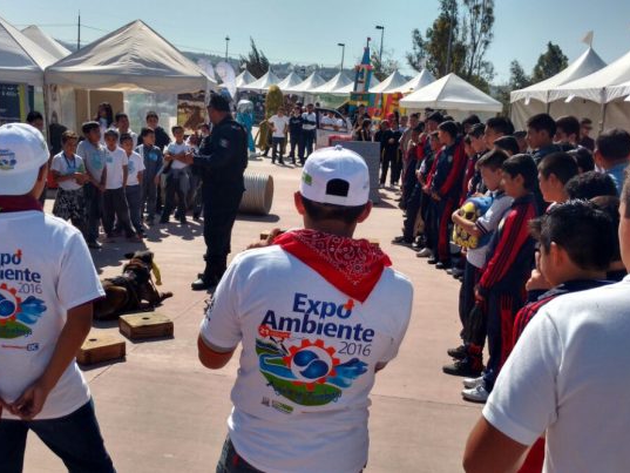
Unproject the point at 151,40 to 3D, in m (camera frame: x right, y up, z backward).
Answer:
(-3.33, 3.99, -13.71)

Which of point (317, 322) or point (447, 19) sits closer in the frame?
point (317, 322)

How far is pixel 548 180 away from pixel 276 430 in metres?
2.98

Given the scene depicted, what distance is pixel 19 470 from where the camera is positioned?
265cm

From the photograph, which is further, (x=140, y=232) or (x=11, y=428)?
(x=140, y=232)

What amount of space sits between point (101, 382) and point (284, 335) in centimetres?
352

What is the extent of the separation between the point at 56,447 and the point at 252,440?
104cm

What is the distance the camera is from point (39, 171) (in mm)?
2603

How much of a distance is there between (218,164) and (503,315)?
3929 millimetres

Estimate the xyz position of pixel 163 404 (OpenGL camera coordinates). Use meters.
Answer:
(-1.08, -1.19, -4.79)

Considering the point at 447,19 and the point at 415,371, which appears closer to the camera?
the point at 415,371

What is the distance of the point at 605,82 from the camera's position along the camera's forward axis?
630 inches

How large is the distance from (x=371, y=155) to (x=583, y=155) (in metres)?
9.47

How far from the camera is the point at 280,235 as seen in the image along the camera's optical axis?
224 cm

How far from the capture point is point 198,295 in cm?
765

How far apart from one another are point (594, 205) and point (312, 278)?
1561 millimetres

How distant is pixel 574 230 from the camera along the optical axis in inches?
111

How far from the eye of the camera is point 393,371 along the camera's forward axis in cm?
566

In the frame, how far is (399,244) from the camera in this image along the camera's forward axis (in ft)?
37.3

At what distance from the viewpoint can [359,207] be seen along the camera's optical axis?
222 cm

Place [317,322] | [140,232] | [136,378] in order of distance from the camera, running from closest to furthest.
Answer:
[317,322] < [136,378] < [140,232]

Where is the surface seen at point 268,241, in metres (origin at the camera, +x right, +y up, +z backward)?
(-0.16, -0.02, -2.37)

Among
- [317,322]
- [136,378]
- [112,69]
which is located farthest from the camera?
[112,69]
